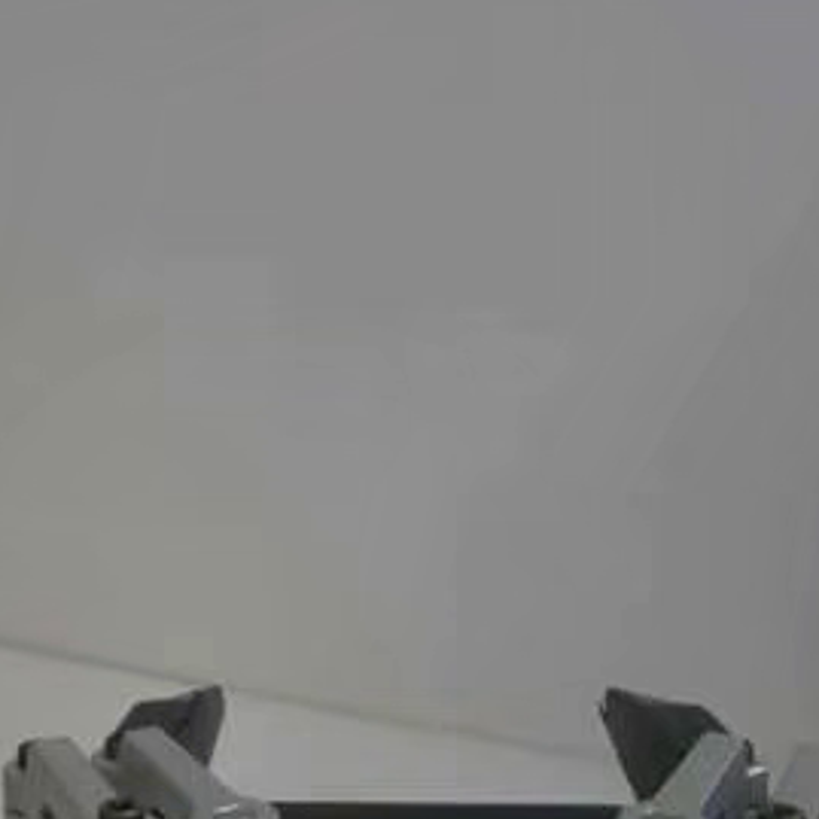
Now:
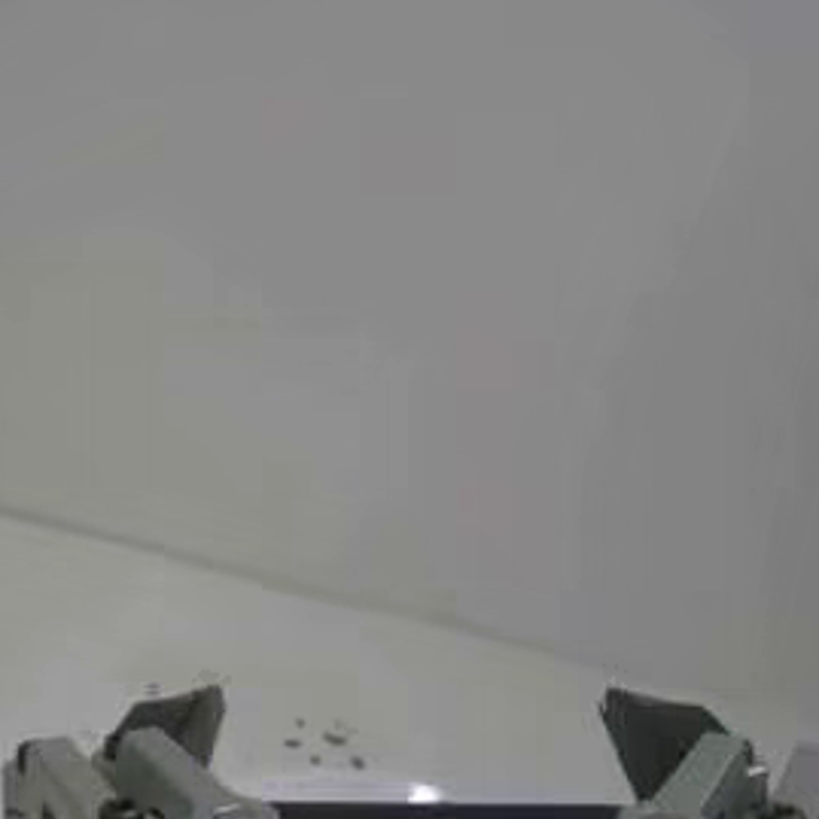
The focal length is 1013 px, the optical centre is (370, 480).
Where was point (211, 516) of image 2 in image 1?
[234, 641]
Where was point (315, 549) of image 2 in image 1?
[337, 669]
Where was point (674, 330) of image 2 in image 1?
[671, 440]
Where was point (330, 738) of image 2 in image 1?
out of view
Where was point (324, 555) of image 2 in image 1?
[346, 674]
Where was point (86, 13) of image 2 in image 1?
[90, 173]
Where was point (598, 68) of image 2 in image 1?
[579, 199]
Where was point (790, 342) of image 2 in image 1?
[784, 446]
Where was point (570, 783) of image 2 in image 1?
out of view
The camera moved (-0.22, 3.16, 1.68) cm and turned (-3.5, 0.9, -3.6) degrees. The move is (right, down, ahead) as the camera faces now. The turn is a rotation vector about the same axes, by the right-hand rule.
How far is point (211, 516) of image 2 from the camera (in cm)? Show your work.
Match in image 1: (234, 641)
Lens distortion: small
Without the rotation = (234, 641) rotated by (3.5, -0.9, 3.6) degrees = (211, 569)
Disparity in y = 569 - 516 = 53 px
Pixels from centre = 569 - 480 = 89 px
Depth = (focal length * move down - pixels from centre * move ahead) / disparity = (1013 * 3.16 - 89 * 1.68) / 53 = (3201.08 - 149.52) / 53 = 3051.56 / 53 = 57.6 cm
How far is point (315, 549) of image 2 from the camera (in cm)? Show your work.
Match in image 1: (337, 669)
Lens distortion: small
Without the rotation = (337, 669) rotated by (3.5, -0.9, 3.6) degrees = (312, 603)
Disparity in y = 603 - 549 = 54 px
Pixels from centre = 603 - 480 = 123 px
Depth = (focal length * move down - pixels from centre * move ahead) / disparity = (1013 * 3.16 - 123 * 1.68) / 54 = (3201.08 - 206.64) / 54 = 2994.44 / 54 = 55.5 cm
